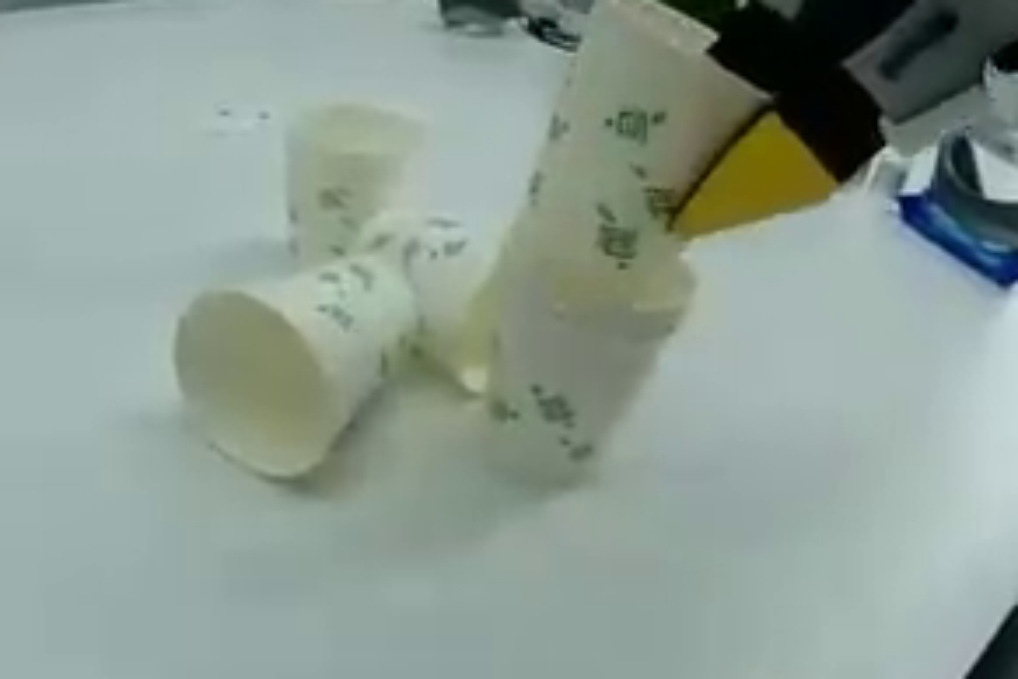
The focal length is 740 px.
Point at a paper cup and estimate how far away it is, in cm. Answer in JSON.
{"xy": [278, 362], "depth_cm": 25.5}
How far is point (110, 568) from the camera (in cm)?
22.8
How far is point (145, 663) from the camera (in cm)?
20.5
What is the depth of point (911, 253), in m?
0.628
